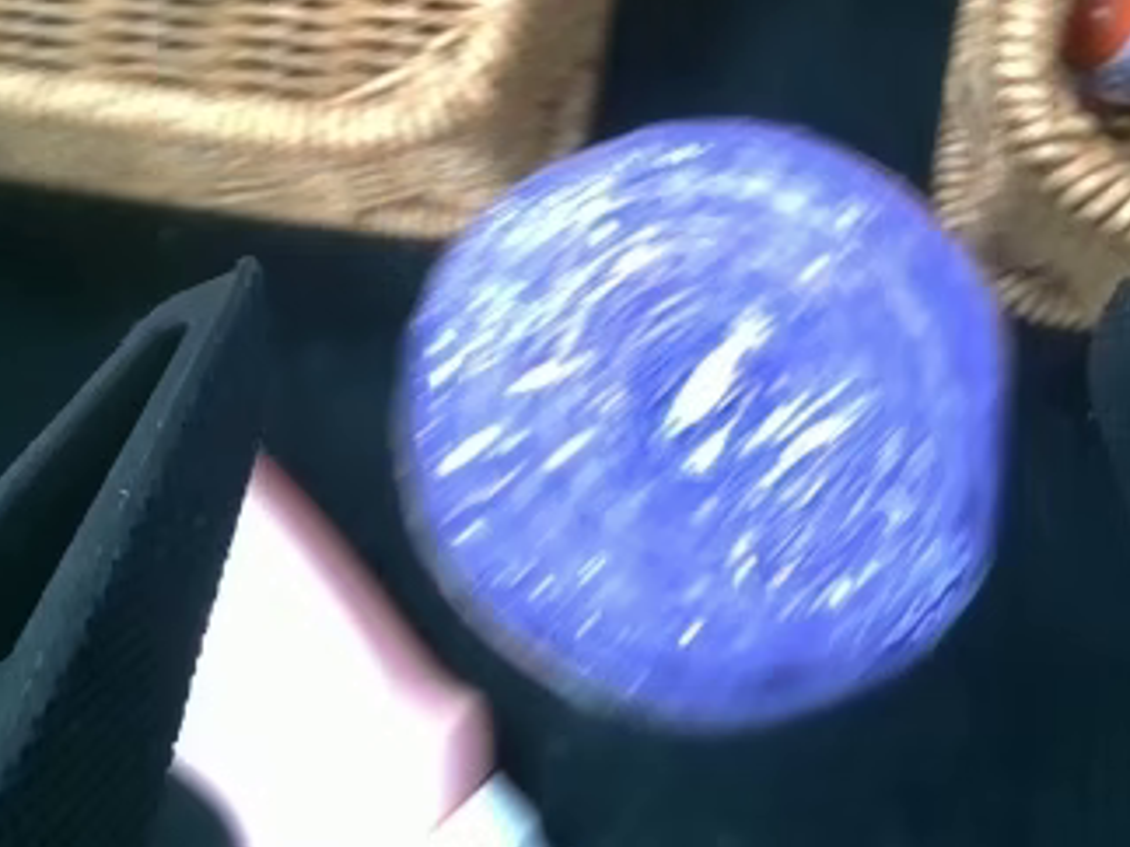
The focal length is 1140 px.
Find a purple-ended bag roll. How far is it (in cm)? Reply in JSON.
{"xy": [711, 379], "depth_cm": 11.6}
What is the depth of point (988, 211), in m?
0.196
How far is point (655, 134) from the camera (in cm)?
12.2
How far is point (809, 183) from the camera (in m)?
0.119
